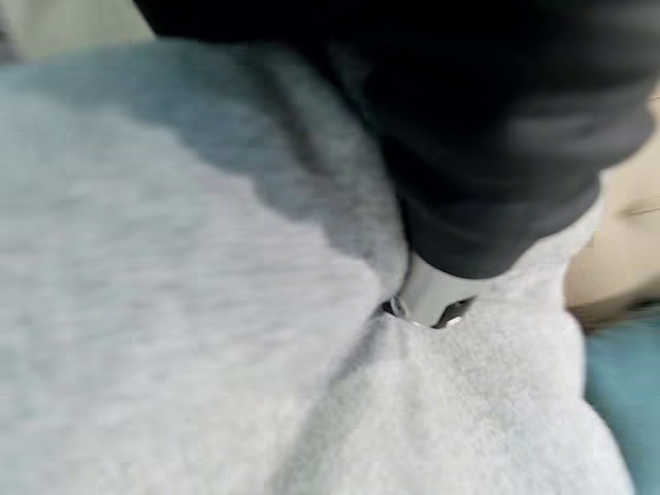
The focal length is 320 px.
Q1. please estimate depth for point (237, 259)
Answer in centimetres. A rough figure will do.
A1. 8 centimetres or so.

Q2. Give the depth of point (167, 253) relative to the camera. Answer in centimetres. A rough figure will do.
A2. That's 7 centimetres.

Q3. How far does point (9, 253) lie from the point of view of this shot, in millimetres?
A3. The depth is 66 millimetres.

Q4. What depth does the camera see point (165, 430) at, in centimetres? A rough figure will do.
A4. 7 centimetres.

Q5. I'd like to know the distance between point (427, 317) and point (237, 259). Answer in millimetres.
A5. approx 59 millimetres

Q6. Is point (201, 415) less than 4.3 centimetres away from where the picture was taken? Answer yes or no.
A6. no

